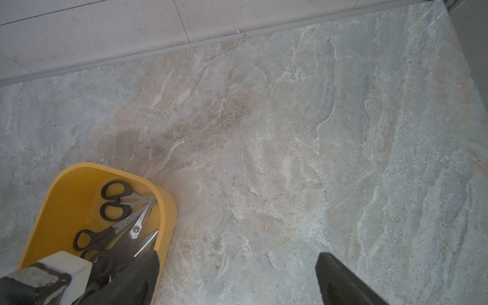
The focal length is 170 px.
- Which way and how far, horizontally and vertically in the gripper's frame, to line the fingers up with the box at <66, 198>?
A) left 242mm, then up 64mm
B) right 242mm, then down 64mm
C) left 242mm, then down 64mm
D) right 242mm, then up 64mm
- C) left 242mm, then down 64mm
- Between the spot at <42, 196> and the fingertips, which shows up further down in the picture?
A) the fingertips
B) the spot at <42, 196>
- A) the fingertips
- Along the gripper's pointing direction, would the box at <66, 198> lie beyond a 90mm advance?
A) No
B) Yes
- B) Yes
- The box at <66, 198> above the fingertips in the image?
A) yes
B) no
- A) yes
